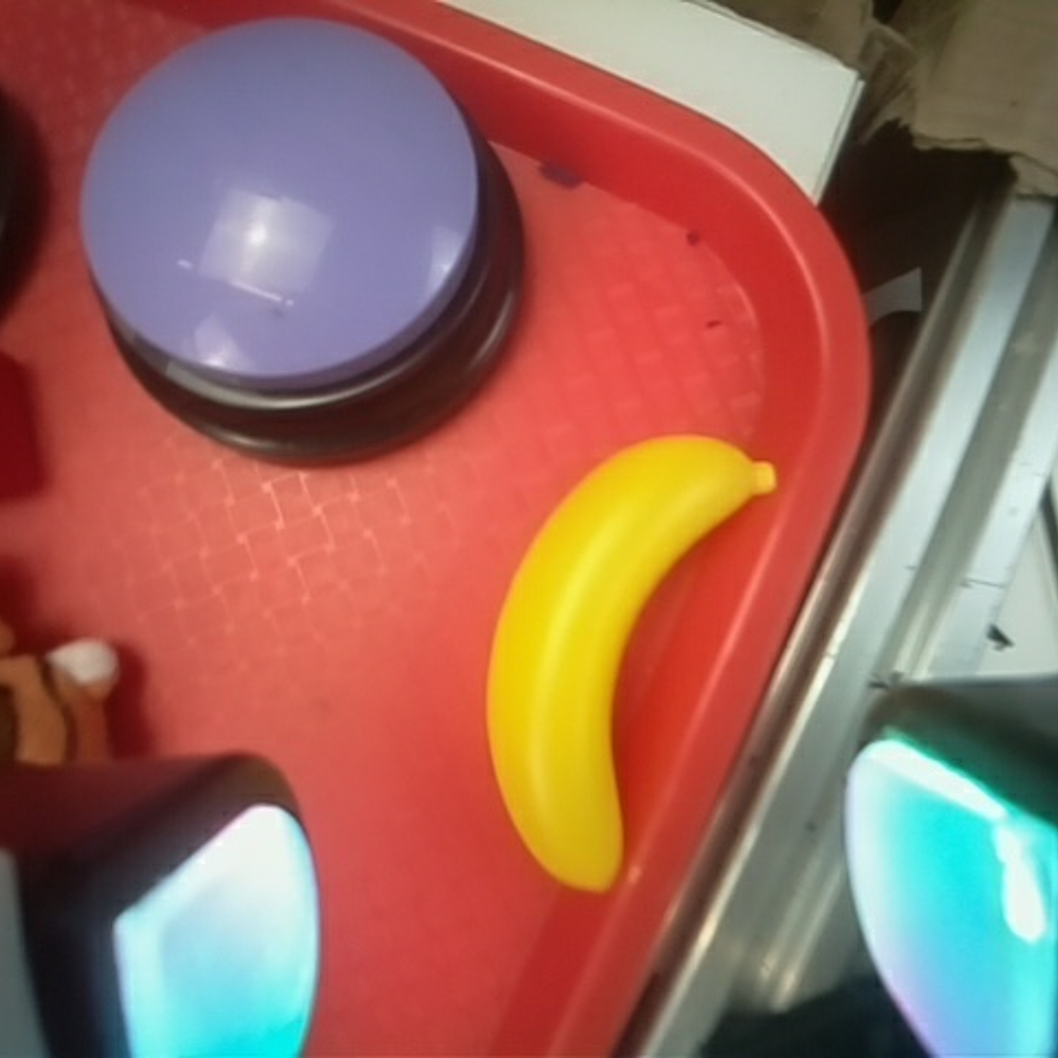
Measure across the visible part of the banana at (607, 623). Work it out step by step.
Physical size ≈ 8.1 cm
Edge pixels: (521, 836), (684, 436)
Apparent size = √((684 - 521)² + (836 - 436)²) = 432 px
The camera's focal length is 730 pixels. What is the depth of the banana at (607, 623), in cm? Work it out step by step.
Distance = focal length · physical size / apparent size = 730 · 8.1 / 432 = 13.7 cm
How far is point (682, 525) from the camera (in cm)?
13.7
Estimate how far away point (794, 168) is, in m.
0.170
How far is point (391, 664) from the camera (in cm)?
14.8
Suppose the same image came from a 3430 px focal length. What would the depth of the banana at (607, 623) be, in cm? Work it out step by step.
Distance = focal length · physical size / apparent size = 3430 · 8.1 / 432 = 64.3 cm
